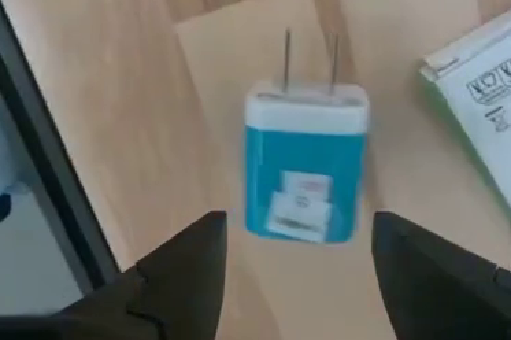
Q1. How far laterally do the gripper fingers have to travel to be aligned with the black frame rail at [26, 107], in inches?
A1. 3.5 in left

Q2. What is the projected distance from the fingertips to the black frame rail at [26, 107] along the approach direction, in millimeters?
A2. around 51 mm

